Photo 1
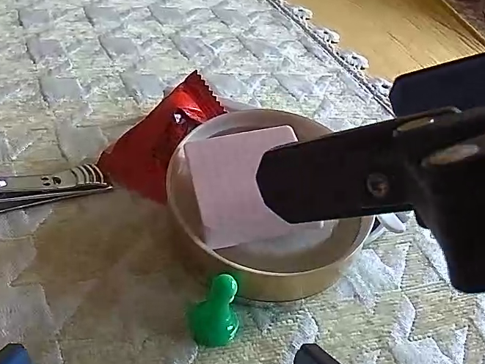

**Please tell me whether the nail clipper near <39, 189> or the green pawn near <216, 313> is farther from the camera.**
The nail clipper, by depth.

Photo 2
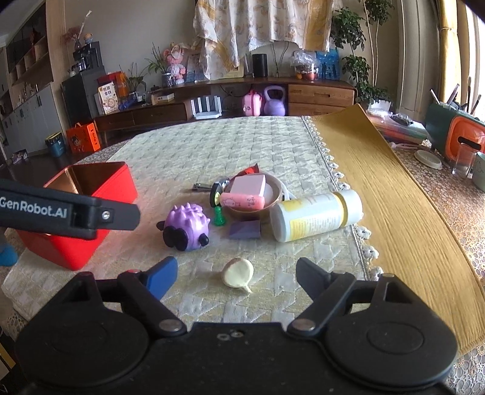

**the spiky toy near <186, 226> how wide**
Just about 5.5 cm.

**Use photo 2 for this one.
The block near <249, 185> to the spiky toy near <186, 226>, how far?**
It comes to 10.0 cm.

